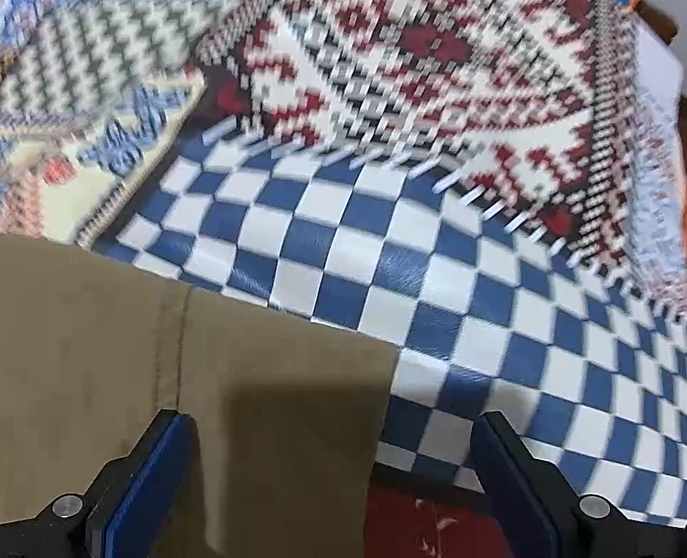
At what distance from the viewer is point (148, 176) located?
15.0cm

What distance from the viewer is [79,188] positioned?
0.14m

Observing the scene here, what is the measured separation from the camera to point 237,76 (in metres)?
0.18

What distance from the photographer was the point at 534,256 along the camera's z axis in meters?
0.15

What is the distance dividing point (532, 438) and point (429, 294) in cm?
6.4

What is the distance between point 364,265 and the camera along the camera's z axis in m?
0.16

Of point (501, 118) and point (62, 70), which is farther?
point (62, 70)

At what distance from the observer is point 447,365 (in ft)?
0.47

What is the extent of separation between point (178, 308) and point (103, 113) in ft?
0.36

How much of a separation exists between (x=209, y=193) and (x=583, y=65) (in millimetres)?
230

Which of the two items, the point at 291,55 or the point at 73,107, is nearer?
the point at 291,55

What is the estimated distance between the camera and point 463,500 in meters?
0.12

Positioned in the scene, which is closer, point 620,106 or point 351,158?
point 351,158

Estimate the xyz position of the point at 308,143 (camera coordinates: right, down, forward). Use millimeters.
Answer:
(-14, -56, 172)

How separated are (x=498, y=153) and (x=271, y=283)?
0.370ft

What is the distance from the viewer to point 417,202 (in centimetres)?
16.1

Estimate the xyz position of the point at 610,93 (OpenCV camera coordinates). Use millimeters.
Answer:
(165, -117, 215)

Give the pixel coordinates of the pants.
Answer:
(60,392)
